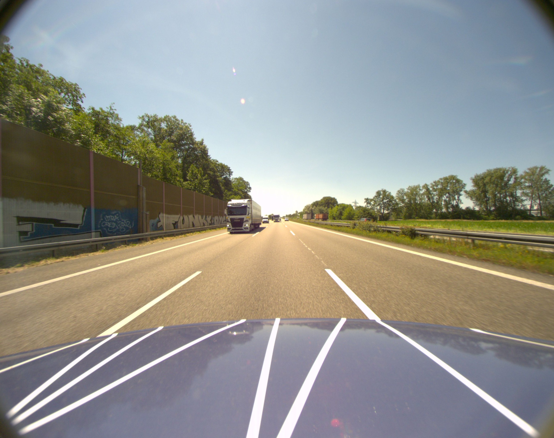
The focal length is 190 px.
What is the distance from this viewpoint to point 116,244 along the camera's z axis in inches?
542

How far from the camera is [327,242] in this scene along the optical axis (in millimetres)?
12254

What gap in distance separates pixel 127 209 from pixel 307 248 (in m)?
13.9

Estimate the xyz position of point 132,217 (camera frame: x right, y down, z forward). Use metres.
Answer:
(-11.42, -0.29, 15.21)

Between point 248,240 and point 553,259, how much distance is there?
46.6 ft

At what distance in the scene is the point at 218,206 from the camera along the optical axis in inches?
1624

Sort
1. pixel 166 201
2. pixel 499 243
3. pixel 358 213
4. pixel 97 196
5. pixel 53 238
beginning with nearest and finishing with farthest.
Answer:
1. pixel 499 243
2. pixel 53 238
3. pixel 97 196
4. pixel 166 201
5. pixel 358 213

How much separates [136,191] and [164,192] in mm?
6669

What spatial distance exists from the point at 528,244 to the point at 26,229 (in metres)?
19.5

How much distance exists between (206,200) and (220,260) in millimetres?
29188

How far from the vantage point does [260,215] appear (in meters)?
35.6

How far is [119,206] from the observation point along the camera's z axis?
551 inches

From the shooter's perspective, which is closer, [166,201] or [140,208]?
[140,208]

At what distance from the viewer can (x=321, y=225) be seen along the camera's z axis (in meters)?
32.2

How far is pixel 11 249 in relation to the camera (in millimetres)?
8341

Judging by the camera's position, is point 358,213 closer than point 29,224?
No

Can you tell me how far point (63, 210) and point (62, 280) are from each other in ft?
23.7

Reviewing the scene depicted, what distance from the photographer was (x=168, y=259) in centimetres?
835

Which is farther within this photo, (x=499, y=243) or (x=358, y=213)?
(x=358, y=213)

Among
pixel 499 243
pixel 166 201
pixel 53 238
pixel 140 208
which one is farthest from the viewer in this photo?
pixel 166 201

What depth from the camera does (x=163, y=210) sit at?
21.8 meters

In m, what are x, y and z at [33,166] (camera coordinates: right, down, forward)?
(-11.49, -2.56, 9.14)

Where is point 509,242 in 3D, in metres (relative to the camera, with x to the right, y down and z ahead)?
(7.82, 0.71, 6.59)
